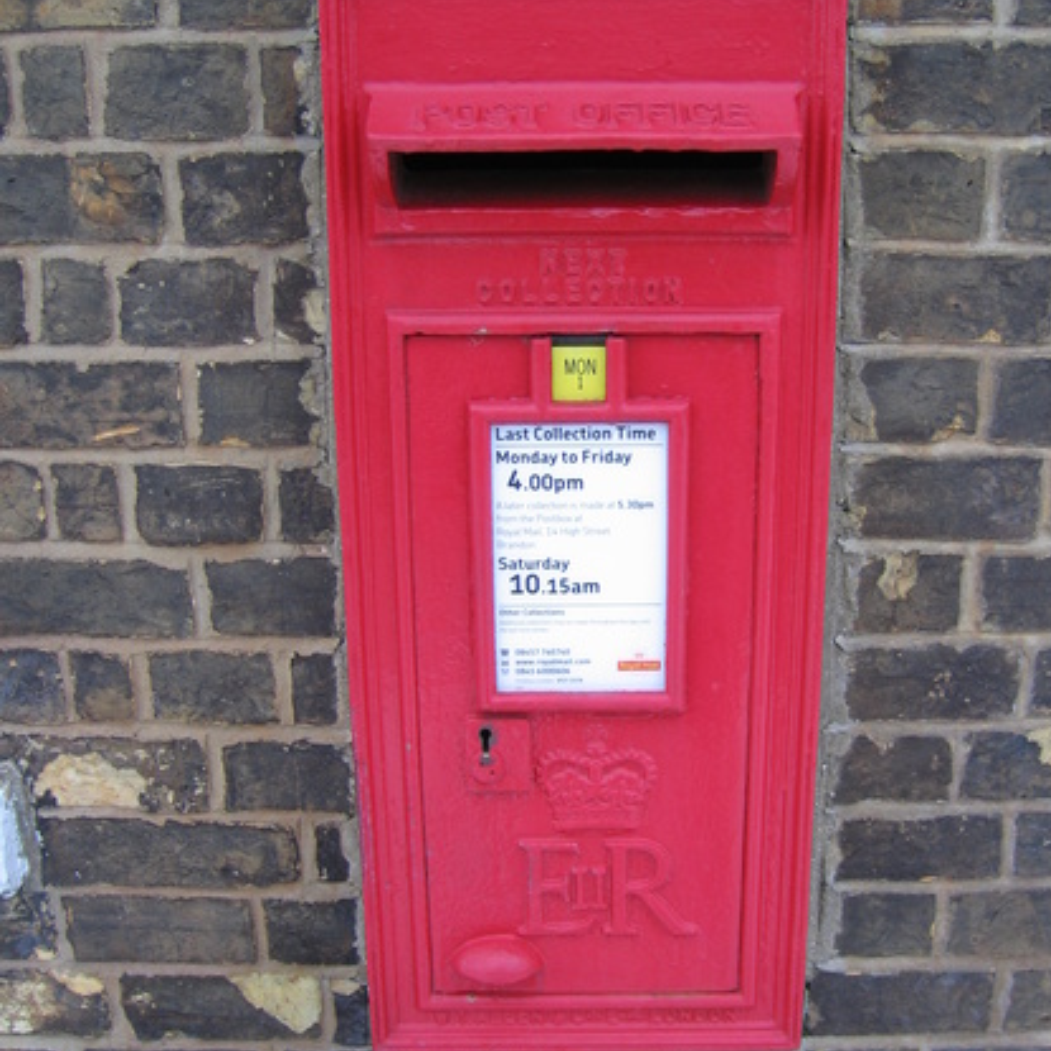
the white notice card_width:
0.13 m.
real distance the postbox mail slot located at (586,148) to the crown emblem located at (596,786):
0.50 m.
the crown emblem grasp width:
0.09 m.
true length of the white notice card:
0.21 m.
true length of the postbox mail slot:
0.31 m.
